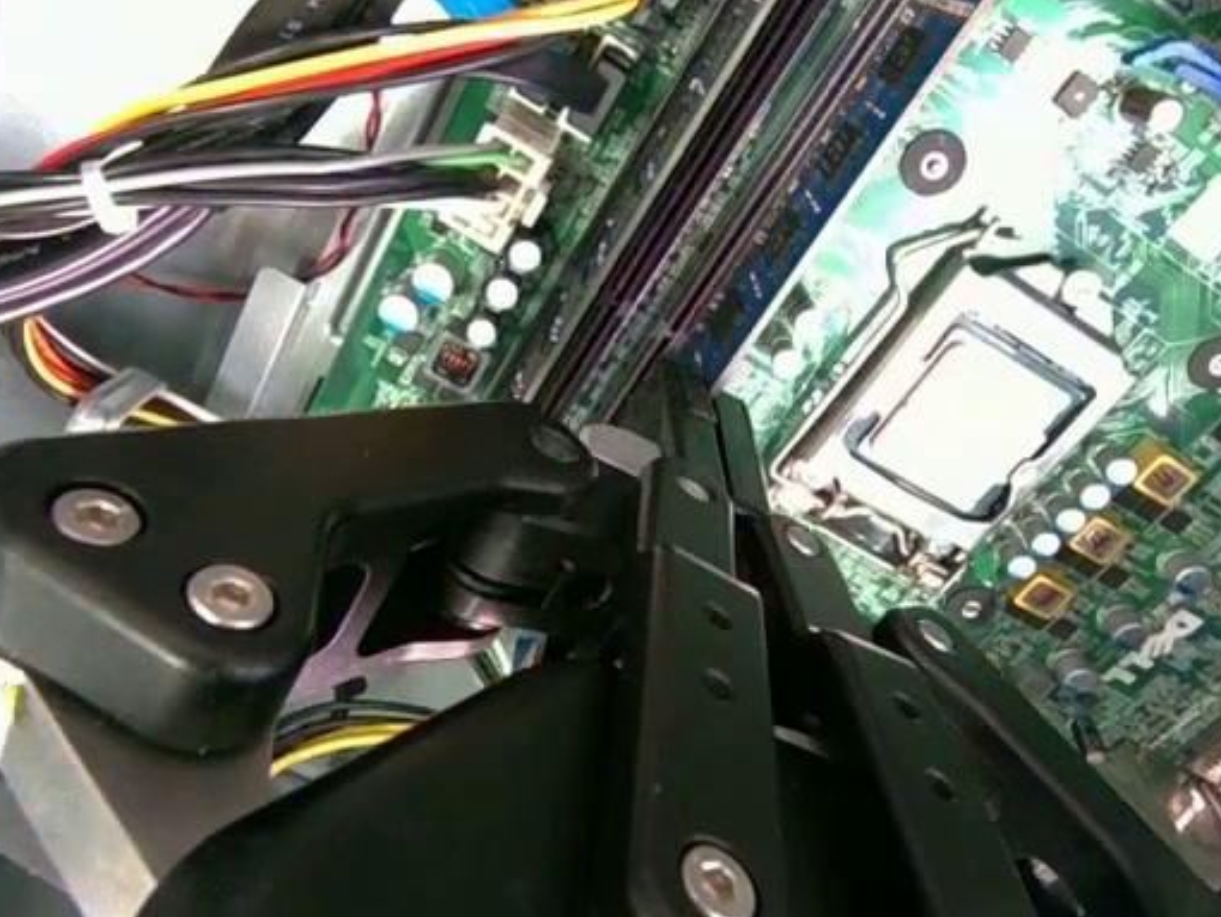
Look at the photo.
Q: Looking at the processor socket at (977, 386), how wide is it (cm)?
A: The true width of the processor socket at (977, 386) is 7 centimetres.
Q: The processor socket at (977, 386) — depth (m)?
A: From the lens, the processor socket at (977, 386) is about 0.19 metres away.
